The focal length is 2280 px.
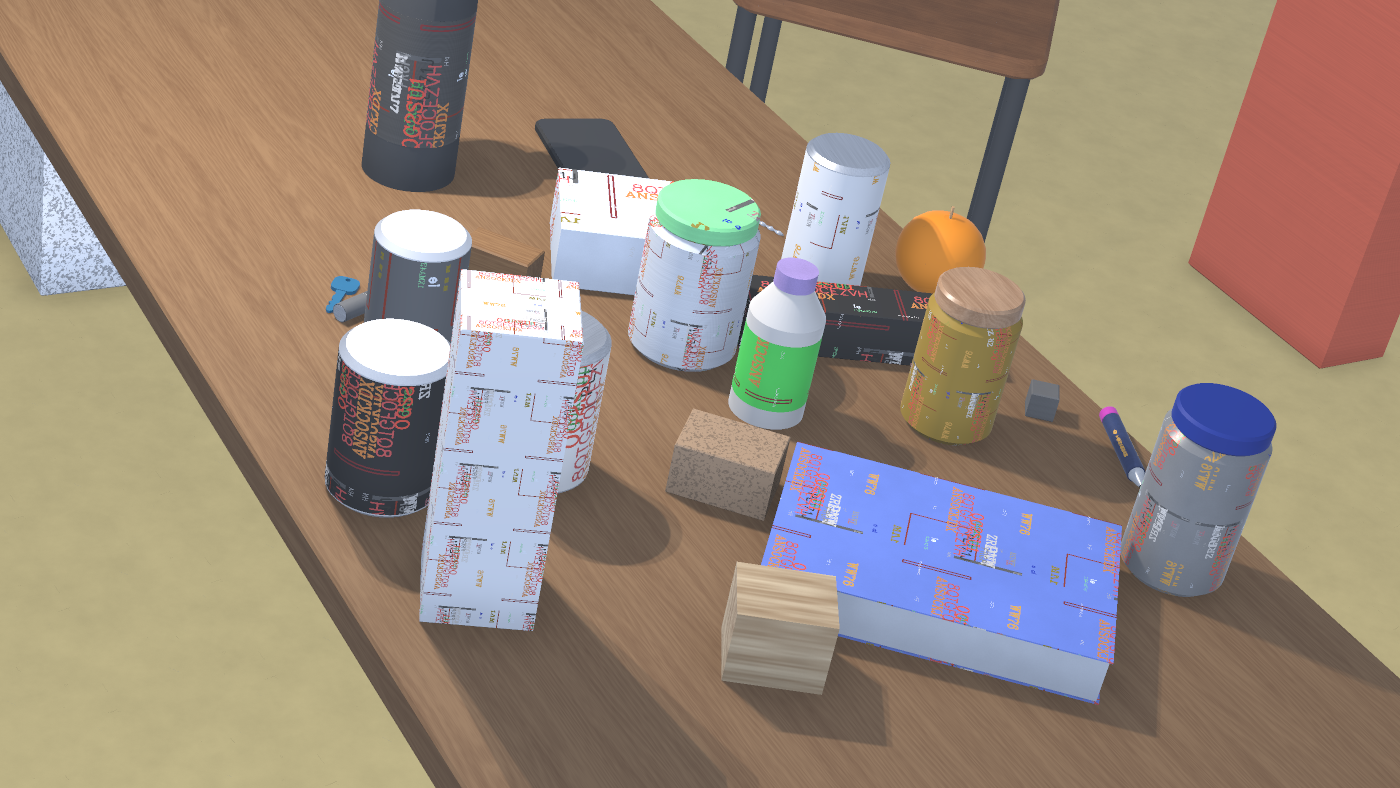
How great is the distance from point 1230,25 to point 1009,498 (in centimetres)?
322.1

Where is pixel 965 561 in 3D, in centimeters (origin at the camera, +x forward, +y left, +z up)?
(148.3, -17.3, -10.9)

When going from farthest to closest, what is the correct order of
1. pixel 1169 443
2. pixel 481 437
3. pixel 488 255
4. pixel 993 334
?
pixel 488 255 → pixel 993 334 → pixel 1169 443 → pixel 481 437

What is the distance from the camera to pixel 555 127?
1956 millimetres

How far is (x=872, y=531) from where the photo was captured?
149.3 cm

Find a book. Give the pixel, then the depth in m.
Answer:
(954, 570), 1.473 m

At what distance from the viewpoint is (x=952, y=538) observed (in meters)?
1.50

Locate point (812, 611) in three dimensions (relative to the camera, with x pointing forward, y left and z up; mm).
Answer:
(1381, -68, -132)

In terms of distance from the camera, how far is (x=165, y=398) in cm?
284.5

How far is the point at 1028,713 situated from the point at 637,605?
0.831 feet

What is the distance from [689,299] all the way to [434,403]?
273mm

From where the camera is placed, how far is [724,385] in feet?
5.50

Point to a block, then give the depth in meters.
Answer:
(504, 255), 1.721 meters

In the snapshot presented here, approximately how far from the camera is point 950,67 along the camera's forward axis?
4134 millimetres

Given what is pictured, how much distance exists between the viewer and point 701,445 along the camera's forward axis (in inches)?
60.27

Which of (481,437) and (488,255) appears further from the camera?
(488,255)

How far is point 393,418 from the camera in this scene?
142.3cm

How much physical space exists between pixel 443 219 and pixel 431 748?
40.8 cm
